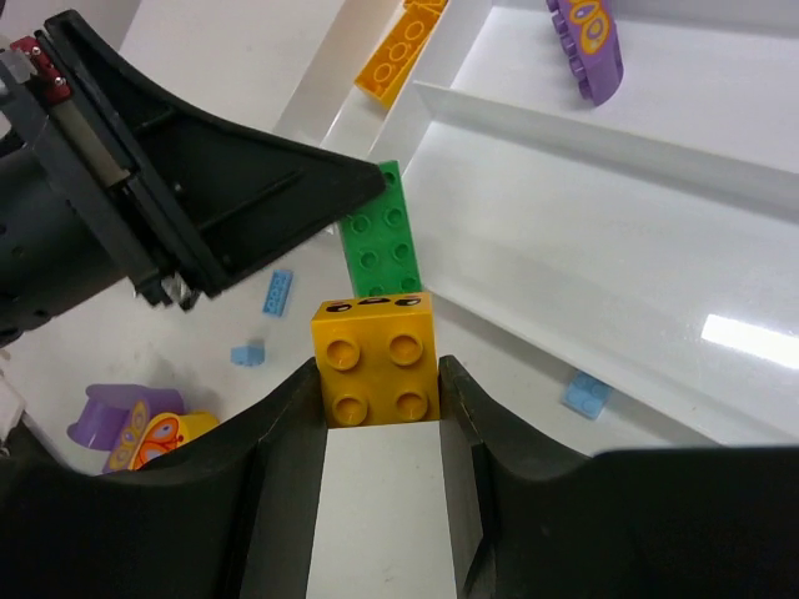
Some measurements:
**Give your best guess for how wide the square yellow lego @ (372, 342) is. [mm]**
~31 millimetres.

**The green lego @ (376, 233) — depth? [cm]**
~21.8 centimetres.

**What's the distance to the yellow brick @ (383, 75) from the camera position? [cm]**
~31.7 centimetres.

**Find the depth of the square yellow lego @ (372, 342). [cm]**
~12.8 centimetres.

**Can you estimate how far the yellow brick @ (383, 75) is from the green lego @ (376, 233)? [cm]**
~15.3 centimetres.

